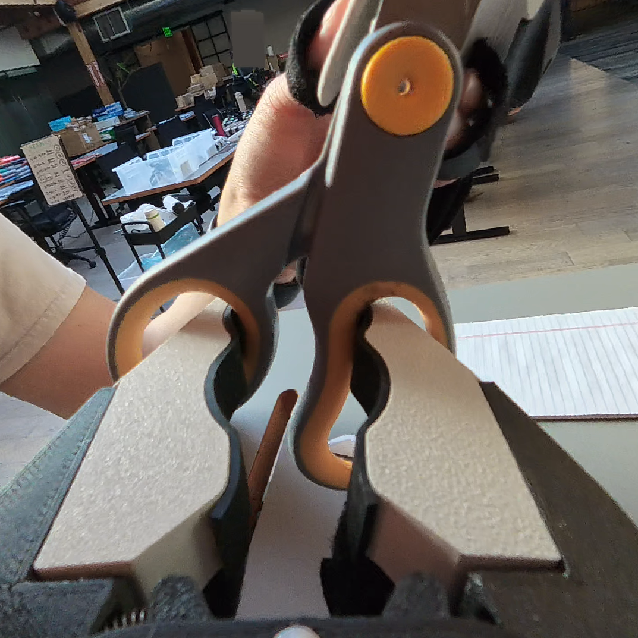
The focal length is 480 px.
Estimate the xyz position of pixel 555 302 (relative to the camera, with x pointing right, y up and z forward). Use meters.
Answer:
(0.222, 0.015, 0.459)

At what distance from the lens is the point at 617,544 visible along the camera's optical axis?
0.066m

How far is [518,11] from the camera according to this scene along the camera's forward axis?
0.137m

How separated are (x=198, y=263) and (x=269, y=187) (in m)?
0.119

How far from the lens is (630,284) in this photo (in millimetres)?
451

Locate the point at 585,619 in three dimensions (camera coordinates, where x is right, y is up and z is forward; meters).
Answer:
(0.032, -0.036, 0.057)

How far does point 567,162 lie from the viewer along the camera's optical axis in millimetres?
3622

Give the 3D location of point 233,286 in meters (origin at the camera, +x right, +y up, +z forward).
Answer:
(-0.021, 0.008, 0.114)

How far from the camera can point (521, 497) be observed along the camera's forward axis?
72 millimetres

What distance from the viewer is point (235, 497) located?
72mm

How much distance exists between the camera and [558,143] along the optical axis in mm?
4080

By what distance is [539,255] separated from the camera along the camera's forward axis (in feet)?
8.470

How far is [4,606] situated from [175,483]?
25 mm

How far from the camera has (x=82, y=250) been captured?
4588 millimetres
